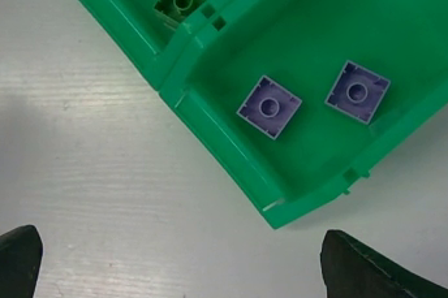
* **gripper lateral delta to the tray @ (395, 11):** right by 134 millimetres
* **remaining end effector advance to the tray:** 220 millimetres
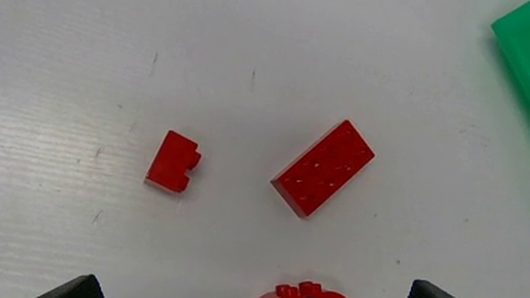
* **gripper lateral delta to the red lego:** right by 37 millimetres
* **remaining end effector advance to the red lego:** 168 millimetres
